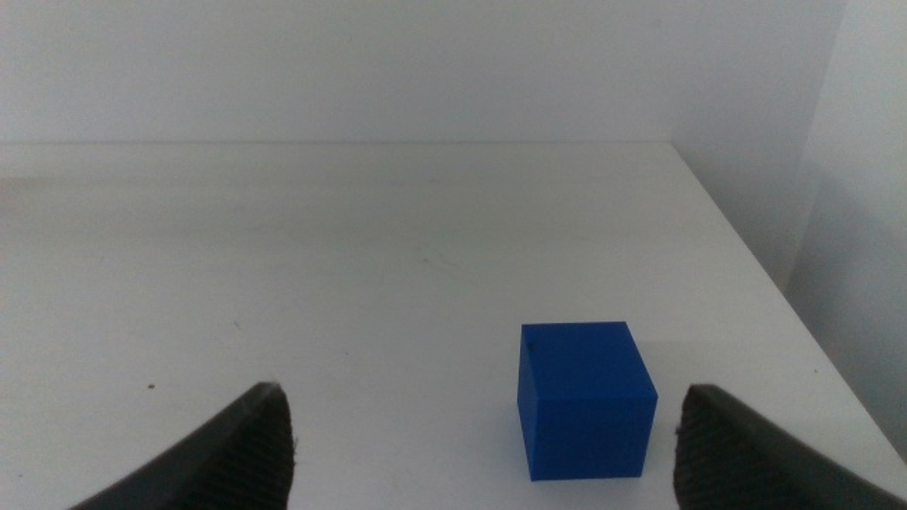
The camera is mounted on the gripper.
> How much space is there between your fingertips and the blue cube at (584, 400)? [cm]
14.8 cm
